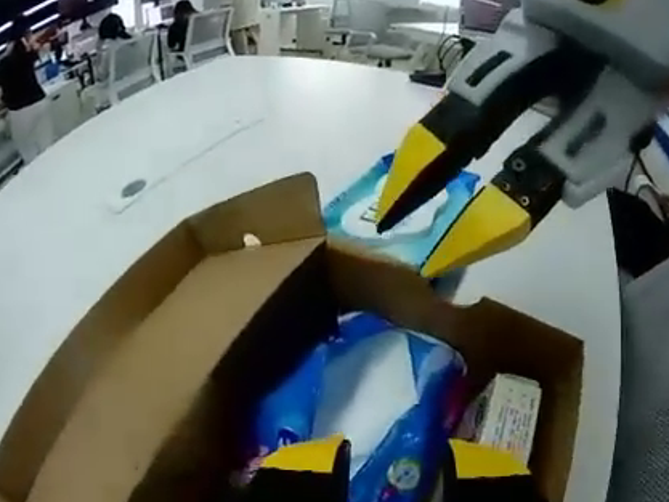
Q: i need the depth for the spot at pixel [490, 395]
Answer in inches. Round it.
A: It's roughly 6 in from the lens.
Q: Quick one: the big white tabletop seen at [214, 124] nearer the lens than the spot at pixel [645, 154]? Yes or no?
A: yes
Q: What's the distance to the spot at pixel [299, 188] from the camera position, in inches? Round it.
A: I'd estimate 8 in.
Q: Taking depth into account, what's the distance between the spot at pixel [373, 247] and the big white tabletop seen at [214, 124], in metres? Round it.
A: 0.44 m or so.
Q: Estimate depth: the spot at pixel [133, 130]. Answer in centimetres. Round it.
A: It's 57 cm away.
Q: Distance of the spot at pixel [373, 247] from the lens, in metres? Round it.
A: 0.25 m.
